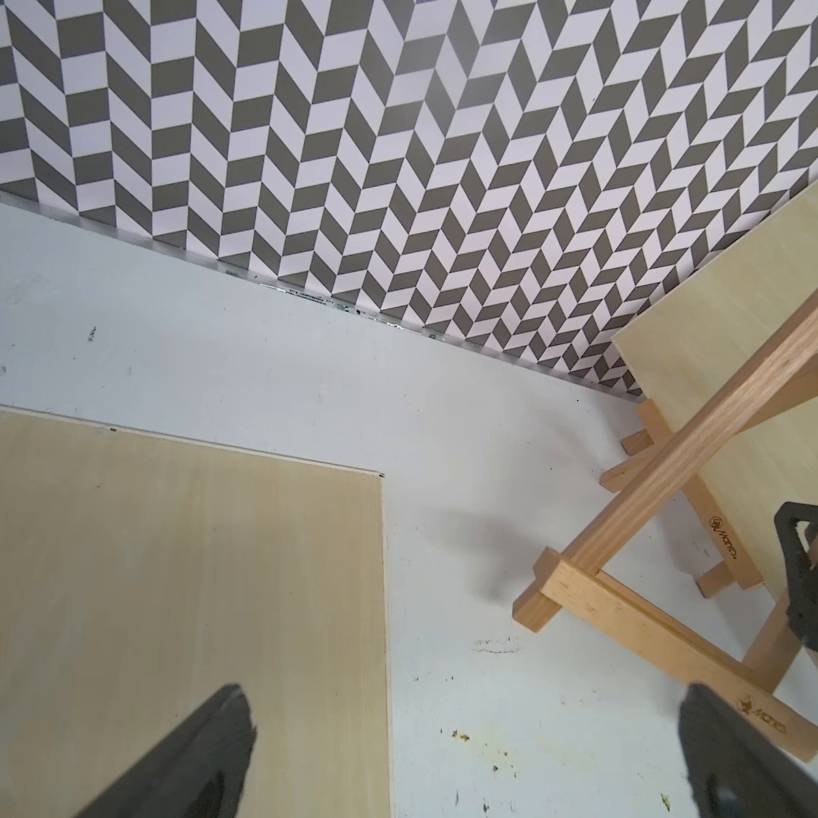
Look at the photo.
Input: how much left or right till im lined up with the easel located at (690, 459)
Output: 0.149 m right.
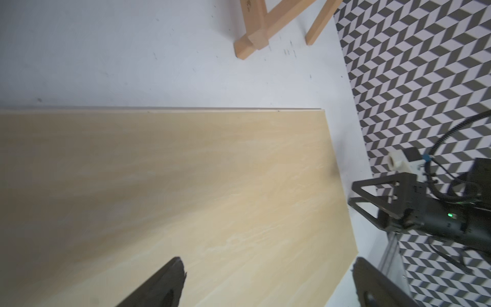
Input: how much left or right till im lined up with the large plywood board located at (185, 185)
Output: 0.069 m left.
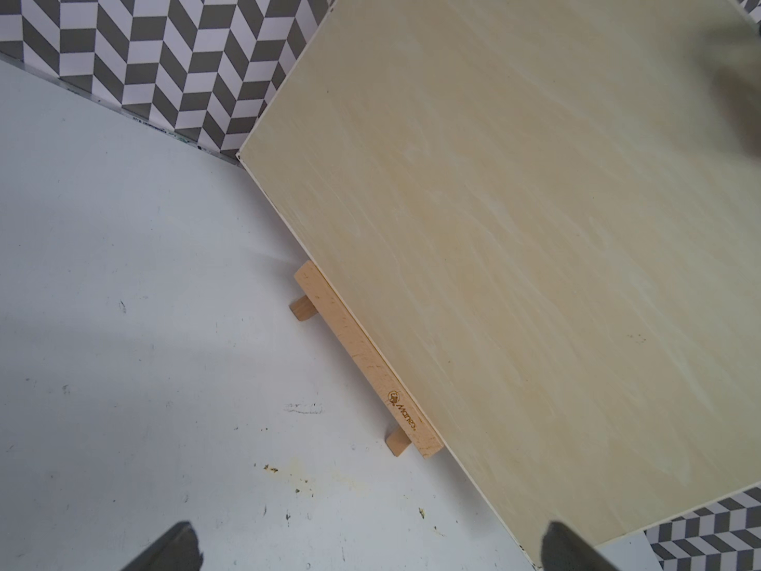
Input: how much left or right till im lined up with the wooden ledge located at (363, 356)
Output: 0.021 m right.
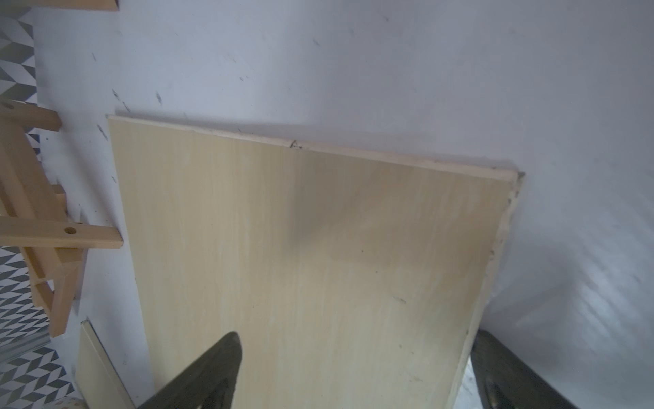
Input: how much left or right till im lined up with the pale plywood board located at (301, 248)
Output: 0.022 m left.
